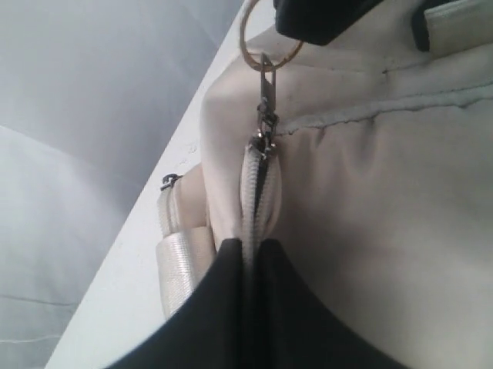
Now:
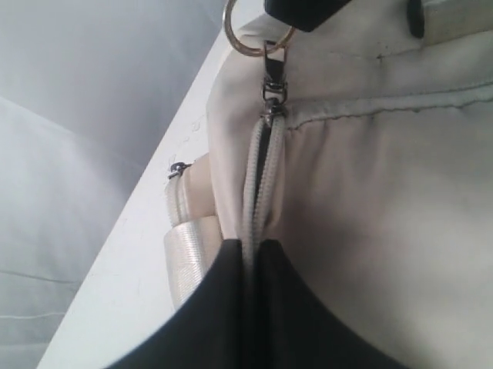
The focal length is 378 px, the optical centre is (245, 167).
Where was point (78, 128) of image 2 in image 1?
[75, 151]
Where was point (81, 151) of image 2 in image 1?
[79, 173]
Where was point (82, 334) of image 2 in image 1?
[77, 362]
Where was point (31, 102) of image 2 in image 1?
[27, 127]
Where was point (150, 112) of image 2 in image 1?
[149, 131]
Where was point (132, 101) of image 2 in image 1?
[131, 122]
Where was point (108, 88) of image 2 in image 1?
[106, 109]
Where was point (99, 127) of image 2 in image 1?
[97, 148]
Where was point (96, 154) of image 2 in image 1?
[95, 175]
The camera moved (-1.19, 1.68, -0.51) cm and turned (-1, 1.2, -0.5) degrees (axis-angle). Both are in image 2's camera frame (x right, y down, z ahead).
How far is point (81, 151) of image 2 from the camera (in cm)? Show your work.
Match in image 1: (79, 173)
Lens distortion: small
Without the rotation = (79, 173) rotated by (1, -1.2, 0.5) degrees = (69, 165)
Disparity in y = 165 - 151 = 14 px
Pixels from centre = 165 - 167 = -2 px
Depth = (focal length × move down - pixels from centre × move ahead) / disparity = (378 × 1.68 - (-2) × (-0.51)) / 14 = (635.04 - 1.02) / 14 = 634.02 / 14 = 45.3 cm
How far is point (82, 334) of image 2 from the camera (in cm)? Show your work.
Match in image 1: (77, 362)
Lens distortion: small
Without the rotation = (77, 362) rotated by (1, -1.2, 0.5) degrees = (67, 354)
Disparity in y = 354 - 334 = 20 px
Pixels from centre = 354 - 167 = 187 px
Depth = (focal length × move down - pixels from centre × move ahead) / disparity = (378 × 1.68 - 187 × (-0.51)) / 20 = (635.04 - (-95.37)) / 20 = 730.41 / 20 = 36.5 cm
